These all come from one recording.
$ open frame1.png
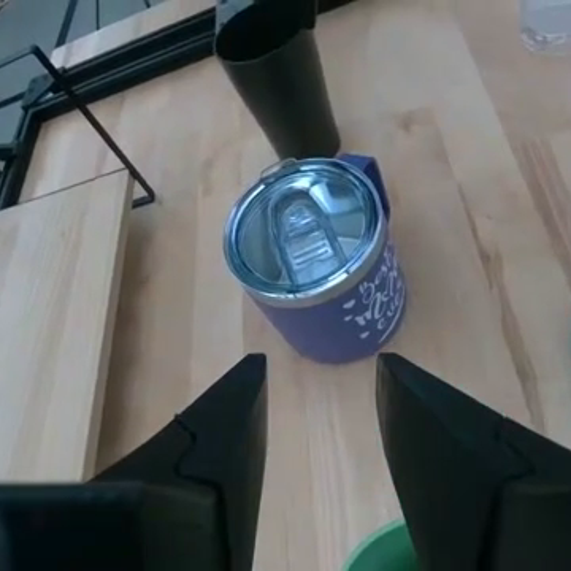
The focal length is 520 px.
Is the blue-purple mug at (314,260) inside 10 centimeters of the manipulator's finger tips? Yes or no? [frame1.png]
No.

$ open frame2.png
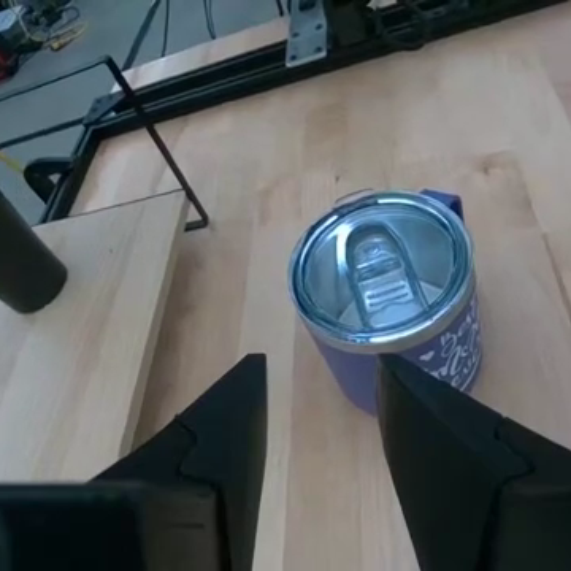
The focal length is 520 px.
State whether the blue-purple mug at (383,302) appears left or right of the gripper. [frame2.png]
Pretty sure it's right.

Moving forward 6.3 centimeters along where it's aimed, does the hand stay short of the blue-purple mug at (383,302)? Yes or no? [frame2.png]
Yes.

